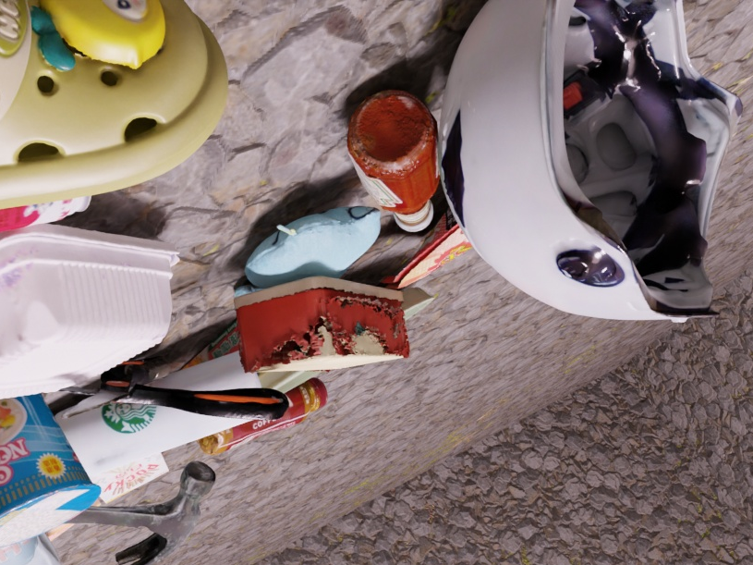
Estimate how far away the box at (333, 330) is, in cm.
71.1
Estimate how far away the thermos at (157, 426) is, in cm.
75.8
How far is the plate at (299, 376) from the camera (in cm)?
91.7
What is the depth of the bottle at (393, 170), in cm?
64.0
